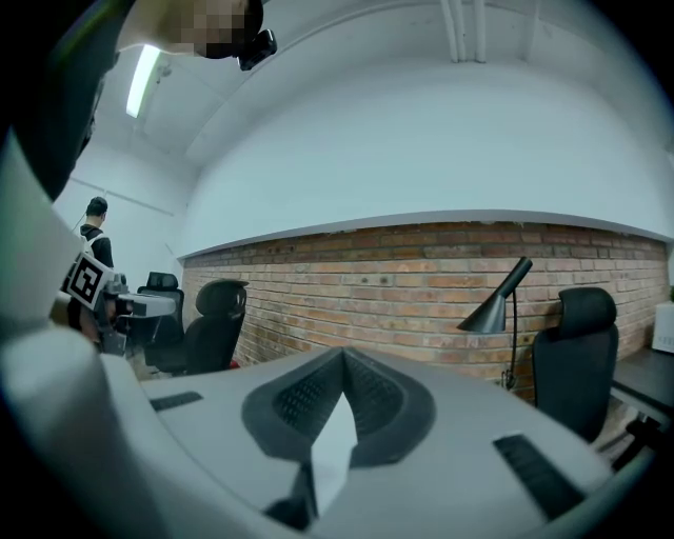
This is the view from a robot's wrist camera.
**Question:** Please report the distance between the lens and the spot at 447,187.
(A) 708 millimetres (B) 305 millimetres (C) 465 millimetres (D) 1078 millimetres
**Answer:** C

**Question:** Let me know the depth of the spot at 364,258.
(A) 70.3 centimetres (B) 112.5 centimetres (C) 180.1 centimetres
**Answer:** A

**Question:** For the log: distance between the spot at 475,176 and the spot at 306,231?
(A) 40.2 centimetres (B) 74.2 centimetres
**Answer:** B

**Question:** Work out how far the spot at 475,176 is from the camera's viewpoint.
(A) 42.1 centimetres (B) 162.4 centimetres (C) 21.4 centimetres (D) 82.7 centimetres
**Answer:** A

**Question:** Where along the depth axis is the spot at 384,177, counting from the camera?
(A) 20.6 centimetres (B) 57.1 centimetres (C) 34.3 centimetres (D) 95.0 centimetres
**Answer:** B

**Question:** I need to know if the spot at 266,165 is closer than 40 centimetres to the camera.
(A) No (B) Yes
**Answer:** A

